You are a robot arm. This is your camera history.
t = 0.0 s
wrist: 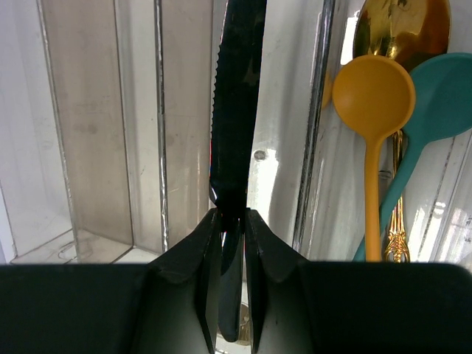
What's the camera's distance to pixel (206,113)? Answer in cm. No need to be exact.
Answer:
That's 21 cm.
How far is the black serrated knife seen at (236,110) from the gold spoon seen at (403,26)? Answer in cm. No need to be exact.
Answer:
Somewhere around 8 cm.
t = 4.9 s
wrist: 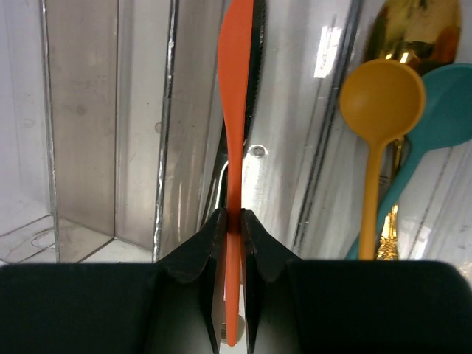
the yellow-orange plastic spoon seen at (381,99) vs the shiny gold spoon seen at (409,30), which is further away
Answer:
The yellow-orange plastic spoon lies farther out.
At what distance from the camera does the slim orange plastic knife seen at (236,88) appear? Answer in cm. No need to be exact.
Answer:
Approximately 13 cm.
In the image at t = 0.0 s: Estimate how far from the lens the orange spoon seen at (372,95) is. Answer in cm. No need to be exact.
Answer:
The camera is 15 cm from the orange spoon seen at (372,95).
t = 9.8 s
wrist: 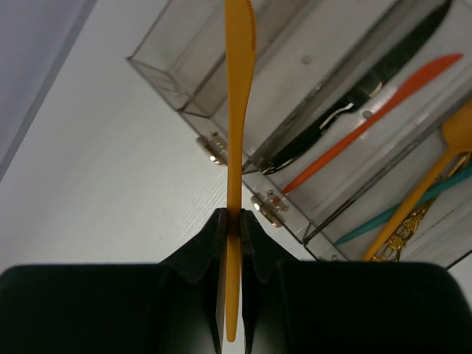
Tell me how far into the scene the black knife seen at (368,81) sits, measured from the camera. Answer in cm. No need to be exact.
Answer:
Depth: 26 cm.
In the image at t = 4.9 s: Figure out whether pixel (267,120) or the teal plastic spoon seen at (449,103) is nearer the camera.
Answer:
The teal plastic spoon seen at (449,103) is in front.
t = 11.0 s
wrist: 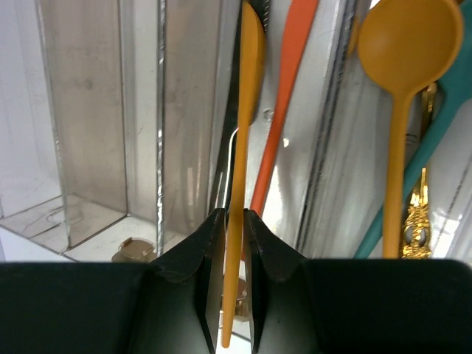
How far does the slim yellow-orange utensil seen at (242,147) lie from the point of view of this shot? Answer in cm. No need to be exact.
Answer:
Approximately 14 cm.
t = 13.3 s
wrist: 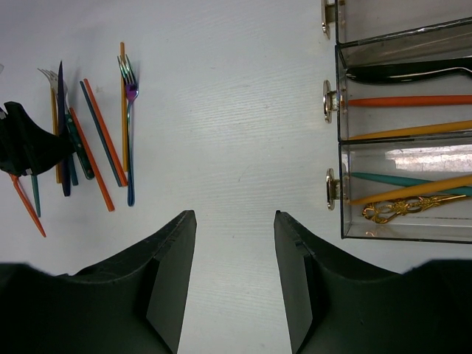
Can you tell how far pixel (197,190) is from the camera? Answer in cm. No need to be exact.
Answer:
I'd estimate 37 cm.
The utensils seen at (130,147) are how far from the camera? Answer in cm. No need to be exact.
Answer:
Estimated at 42 cm.
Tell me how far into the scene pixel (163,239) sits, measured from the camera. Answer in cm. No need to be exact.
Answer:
The depth is 10 cm.
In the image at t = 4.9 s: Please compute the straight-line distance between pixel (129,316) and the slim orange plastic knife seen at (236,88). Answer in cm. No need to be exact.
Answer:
Roughly 11 cm in a straight line.
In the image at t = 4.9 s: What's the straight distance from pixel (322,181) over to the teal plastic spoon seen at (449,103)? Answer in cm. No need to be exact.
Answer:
Approximately 8 cm.
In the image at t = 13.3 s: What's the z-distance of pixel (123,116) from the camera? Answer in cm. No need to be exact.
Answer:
42 cm from the camera.
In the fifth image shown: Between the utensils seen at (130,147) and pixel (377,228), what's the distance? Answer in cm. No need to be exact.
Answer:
Around 33 cm.
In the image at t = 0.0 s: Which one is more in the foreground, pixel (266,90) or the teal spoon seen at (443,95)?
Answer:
The teal spoon seen at (443,95), I think.
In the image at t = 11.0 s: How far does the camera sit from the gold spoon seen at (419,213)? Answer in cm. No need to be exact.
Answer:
Roughly 16 cm from the viewpoint.
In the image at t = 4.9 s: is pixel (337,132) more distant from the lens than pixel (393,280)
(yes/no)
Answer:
Yes
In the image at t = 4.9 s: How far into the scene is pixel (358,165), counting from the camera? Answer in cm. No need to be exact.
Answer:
Maybe 18 cm.
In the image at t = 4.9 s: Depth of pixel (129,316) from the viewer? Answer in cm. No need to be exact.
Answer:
Around 3 cm.
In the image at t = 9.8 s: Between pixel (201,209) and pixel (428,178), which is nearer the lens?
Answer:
The closer one is pixel (428,178).
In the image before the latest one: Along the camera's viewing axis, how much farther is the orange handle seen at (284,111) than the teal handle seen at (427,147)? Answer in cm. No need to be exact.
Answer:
by 3 cm
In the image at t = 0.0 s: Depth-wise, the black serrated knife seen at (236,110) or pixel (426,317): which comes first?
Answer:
Closer: pixel (426,317)
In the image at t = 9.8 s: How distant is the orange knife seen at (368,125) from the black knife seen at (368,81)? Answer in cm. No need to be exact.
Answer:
Just about 4 cm.
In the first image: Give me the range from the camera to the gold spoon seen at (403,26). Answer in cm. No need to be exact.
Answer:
That's 13 cm.
